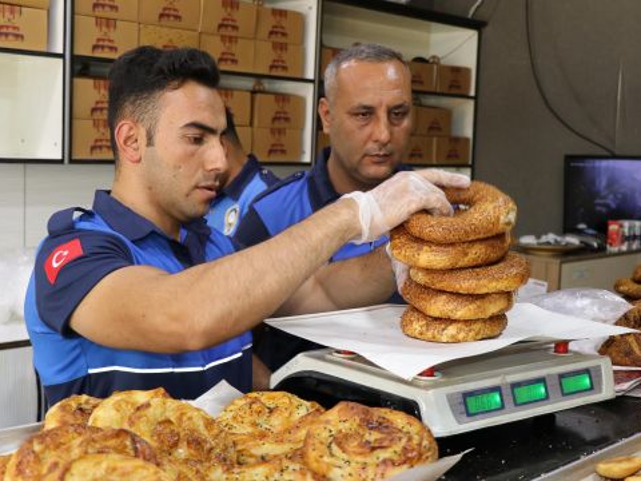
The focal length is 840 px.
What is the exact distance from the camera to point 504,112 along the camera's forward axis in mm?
5588

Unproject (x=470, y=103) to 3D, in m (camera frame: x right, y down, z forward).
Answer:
(1.01, -0.92, 5.58)

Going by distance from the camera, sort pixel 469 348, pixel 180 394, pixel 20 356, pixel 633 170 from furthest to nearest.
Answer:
pixel 633 170, pixel 20 356, pixel 180 394, pixel 469 348

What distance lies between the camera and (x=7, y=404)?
315cm

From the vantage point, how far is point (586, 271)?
4615mm

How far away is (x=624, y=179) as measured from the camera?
484 cm

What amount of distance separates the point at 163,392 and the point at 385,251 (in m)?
0.98

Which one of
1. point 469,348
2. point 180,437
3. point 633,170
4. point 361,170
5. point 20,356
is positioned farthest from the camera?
point 633,170

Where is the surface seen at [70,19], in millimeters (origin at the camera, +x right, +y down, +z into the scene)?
(-1021, -902, 3443)

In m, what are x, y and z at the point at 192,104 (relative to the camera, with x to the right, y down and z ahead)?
(-0.26, -0.28, 1.73)

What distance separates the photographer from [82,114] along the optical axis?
3.55 metres

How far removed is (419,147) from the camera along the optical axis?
5125mm

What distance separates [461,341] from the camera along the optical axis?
143 cm

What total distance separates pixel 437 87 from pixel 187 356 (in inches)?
153

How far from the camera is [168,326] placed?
140cm

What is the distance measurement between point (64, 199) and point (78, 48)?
76cm

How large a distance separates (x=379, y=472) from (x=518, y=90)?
4.81 metres

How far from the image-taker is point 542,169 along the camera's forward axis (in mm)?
5406

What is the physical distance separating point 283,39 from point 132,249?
2.75m

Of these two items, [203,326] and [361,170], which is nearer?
[203,326]

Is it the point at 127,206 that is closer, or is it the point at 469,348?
the point at 469,348

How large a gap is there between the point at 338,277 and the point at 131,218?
56cm

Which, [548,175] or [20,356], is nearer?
[20,356]
